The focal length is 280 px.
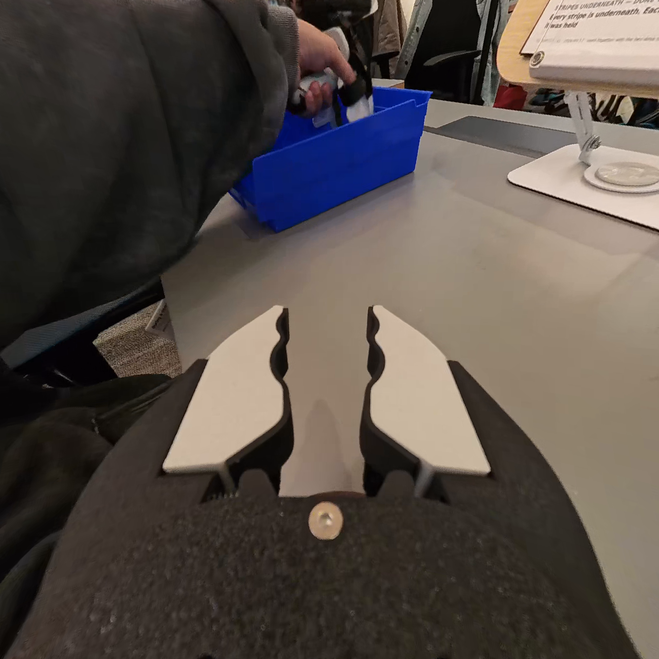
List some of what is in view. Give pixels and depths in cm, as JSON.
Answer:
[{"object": "dark sleeve", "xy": [125, 125], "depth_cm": 23.4}, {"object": "grey table", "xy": [446, 271], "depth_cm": 29.8}, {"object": "blue bin", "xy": [338, 171], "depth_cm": 38.8}, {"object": "paper sheet", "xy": [599, 39], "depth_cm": 25.9}]

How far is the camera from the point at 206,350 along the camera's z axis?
0.903ft

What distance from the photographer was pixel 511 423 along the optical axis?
72mm

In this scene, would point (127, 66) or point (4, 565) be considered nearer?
point (4, 565)

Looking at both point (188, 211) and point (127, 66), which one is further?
point (188, 211)

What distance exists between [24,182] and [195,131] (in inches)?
5.92

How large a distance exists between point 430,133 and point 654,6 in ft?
1.22

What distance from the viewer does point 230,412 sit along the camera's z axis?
74mm

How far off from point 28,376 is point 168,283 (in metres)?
0.21

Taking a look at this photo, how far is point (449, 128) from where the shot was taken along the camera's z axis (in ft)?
1.88

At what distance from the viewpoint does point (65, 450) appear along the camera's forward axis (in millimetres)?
258

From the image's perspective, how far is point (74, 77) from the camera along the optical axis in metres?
0.21

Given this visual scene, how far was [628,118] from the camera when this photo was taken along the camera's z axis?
4.567 ft

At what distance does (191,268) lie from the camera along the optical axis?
0.38m

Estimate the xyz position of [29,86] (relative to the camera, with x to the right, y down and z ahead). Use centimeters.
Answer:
(-21.0, -17.0, 19.4)

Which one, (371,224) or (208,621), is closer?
(208,621)

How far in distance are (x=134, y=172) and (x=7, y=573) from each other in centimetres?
31.3

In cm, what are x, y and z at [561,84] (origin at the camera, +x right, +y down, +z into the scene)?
(24.2, -25.6, 28.8)
